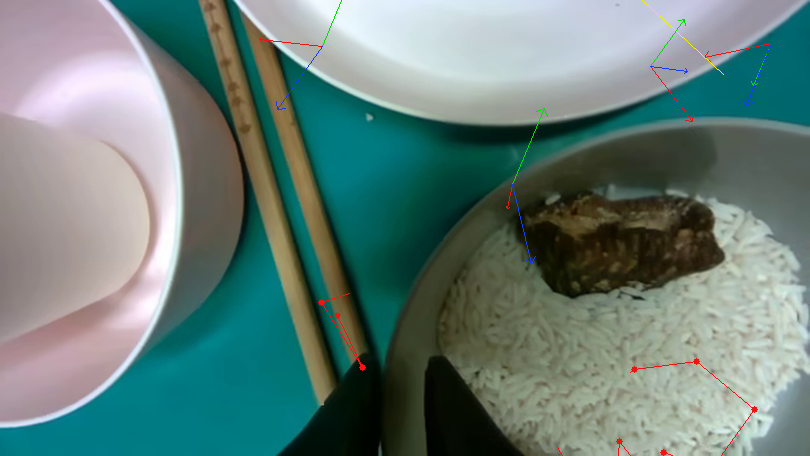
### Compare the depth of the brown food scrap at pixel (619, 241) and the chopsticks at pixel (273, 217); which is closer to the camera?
The brown food scrap

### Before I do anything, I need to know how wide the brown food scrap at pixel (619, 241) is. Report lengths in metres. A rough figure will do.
0.02m

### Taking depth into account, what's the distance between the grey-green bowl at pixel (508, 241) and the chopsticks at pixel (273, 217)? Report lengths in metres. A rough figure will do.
0.08m

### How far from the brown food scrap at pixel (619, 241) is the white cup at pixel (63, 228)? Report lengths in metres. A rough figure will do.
0.14m

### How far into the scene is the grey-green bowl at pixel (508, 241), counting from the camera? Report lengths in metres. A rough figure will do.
0.11m

